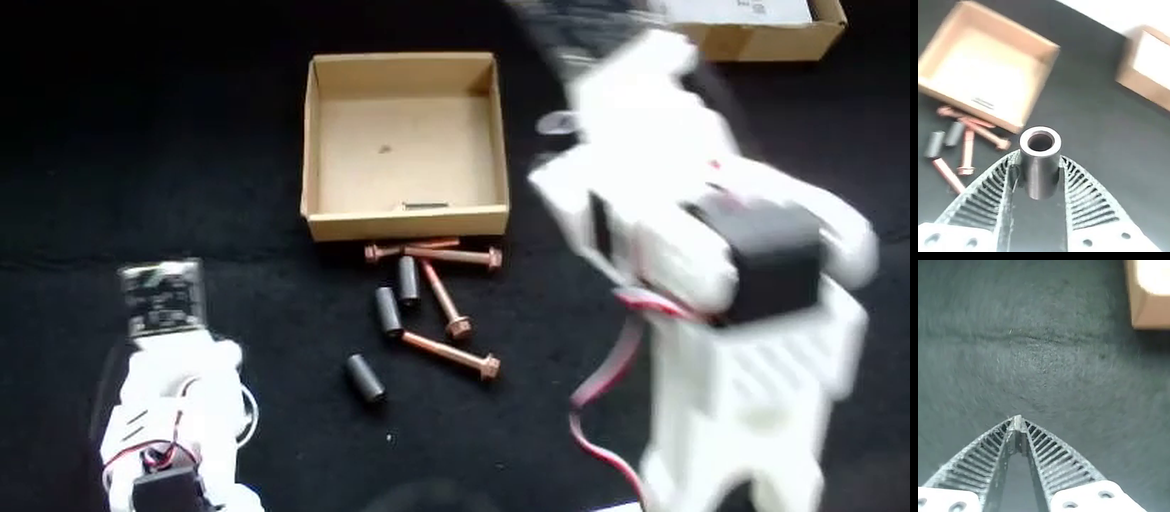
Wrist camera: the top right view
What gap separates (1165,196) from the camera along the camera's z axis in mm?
409

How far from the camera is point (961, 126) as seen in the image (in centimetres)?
34.1

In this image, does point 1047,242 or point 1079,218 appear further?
point 1047,242

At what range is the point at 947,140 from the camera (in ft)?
1.117

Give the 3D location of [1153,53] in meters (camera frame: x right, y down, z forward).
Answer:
(0.210, -0.139, 0.457)

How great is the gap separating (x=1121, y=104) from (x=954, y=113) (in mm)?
287

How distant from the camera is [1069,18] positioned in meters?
0.462

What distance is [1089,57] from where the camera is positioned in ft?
1.474

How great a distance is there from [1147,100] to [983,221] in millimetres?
440

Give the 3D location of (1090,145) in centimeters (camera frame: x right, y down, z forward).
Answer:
(7.7, 3.2, 39.8)

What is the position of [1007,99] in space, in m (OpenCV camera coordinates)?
(-0.058, -0.042, 0.376)

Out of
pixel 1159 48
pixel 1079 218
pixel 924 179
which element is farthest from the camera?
pixel 1159 48

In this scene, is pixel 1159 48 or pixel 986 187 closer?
pixel 986 187

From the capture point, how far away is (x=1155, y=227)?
15.17 inches

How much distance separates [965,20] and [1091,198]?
368 millimetres

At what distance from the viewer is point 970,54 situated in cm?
38.1

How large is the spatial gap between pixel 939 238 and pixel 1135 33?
1.649ft

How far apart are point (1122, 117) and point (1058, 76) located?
0.138 metres

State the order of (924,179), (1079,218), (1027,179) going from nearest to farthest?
(1079,218), (1027,179), (924,179)

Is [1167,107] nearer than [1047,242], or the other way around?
[1047,242]

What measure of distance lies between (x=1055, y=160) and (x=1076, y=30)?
403mm

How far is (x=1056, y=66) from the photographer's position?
1.393 ft

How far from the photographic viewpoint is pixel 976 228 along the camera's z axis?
0.082m
